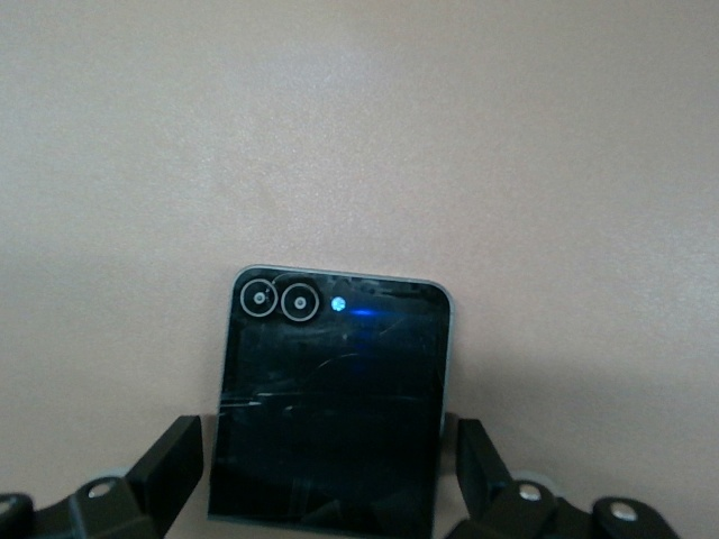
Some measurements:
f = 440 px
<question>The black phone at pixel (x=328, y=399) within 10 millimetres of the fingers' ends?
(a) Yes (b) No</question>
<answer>(b)</answer>
